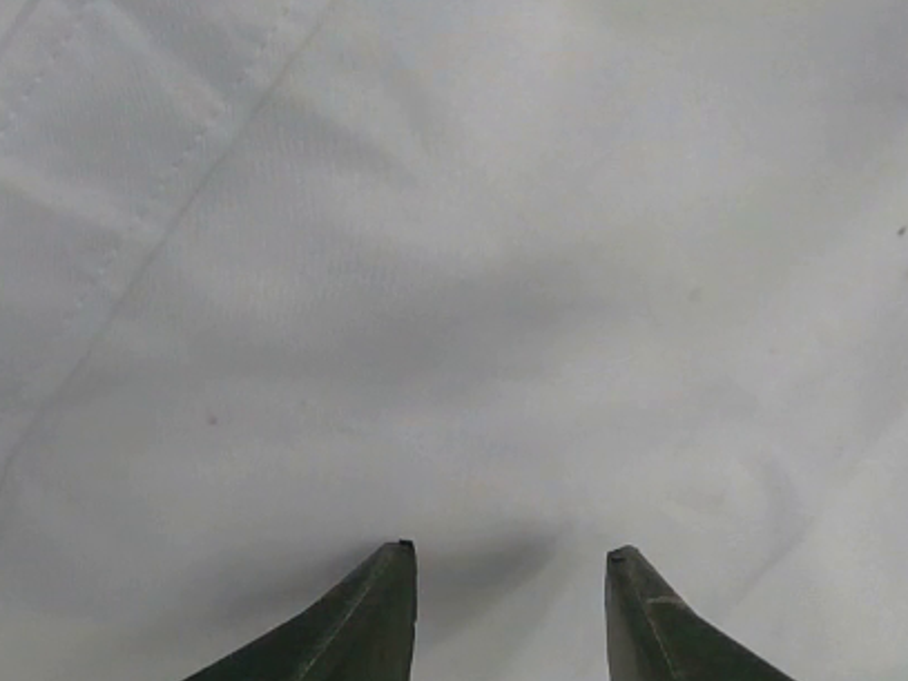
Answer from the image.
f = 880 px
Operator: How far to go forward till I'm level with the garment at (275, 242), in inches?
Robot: 1.1 inches
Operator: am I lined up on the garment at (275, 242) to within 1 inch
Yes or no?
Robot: no
